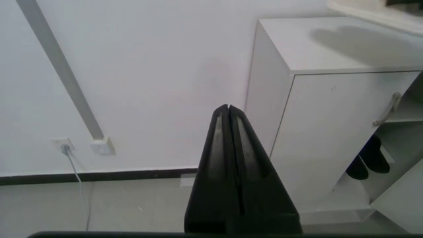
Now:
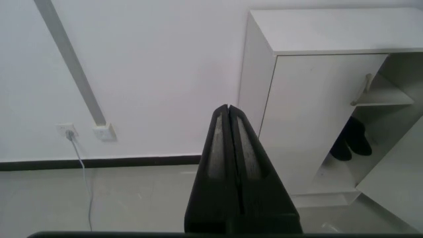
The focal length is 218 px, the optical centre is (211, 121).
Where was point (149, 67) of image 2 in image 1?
[148, 79]
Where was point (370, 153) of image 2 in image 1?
[388, 171]
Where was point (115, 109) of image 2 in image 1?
[113, 122]
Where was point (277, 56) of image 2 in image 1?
[295, 75]
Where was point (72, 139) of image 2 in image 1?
[68, 154]
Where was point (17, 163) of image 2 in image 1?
[11, 177]
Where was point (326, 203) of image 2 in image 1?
[337, 220]
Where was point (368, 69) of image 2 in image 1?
[396, 88]
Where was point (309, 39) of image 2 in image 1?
[330, 55]
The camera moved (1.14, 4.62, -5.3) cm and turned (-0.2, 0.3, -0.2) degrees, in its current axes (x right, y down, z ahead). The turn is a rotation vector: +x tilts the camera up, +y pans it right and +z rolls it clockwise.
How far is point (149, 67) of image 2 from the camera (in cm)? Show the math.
In image 1: (148, 79)
Lens distortion: small
With the camera's turn undone = (148, 79) rotated by (0.2, -0.3, 0.2) degrees = (147, 78)
Disparity in y = 78 - 67 = 11 px
Pixels from centre = 78 - 121 = -43 px
Depth = (focal length * move down - pixels from centre * move ahead) / disparity = (218 * 4.62 - (-43) * (-5.3)) / 11 = (1007.16 - 227.9) / 11 = 779.26 / 11 = 70.8 cm
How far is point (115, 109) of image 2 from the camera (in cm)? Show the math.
In image 1: (113, 122)
Lens distortion: small
With the camera's turn undone = (113, 122) rotated by (0.2, -0.3, 0.2) degrees = (112, 121)
Disparity in y = 121 - 109 = 12 px
Pixels from centre = 121 - 121 = 0 px
Depth = (focal length * move down - pixels from centre * move ahead) / disparity = (218 * 4.62 - 0 * (-5.3)) / 12 = (1007.16 - 0) / 12 = 1007.16 / 12 = 83.9 cm
